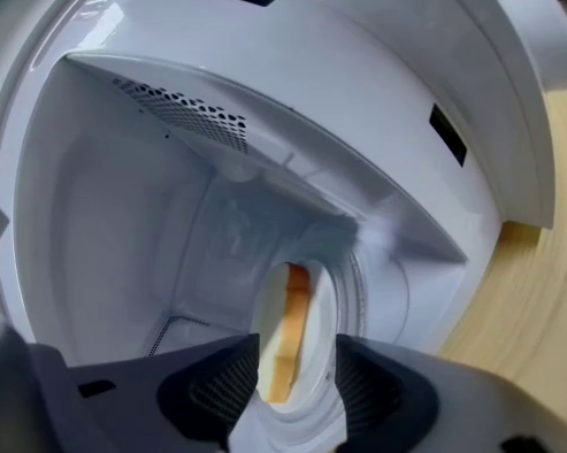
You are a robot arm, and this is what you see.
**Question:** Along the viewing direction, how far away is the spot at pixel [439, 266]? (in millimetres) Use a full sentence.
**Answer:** The spot at pixel [439, 266] lies at roughly 75 millimetres from the camera.

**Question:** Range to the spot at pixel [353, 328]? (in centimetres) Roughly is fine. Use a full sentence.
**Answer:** The spot at pixel [353, 328] lies at roughly 11 centimetres from the camera.

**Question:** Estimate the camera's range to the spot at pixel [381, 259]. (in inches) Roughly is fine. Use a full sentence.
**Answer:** The camera sees the spot at pixel [381, 259] at a depth of 5 inches.

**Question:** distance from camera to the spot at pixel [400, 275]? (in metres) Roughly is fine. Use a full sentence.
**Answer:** In this image, the depth of the spot at pixel [400, 275] is roughly 0.10 metres.

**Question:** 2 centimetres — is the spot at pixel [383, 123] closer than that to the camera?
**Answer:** nope

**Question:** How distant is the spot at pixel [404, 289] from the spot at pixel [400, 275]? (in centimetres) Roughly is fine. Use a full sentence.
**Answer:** Going straight from the spot at pixel [400, 275] to the spot at pixel [404, 289] covers 1 centimetre.

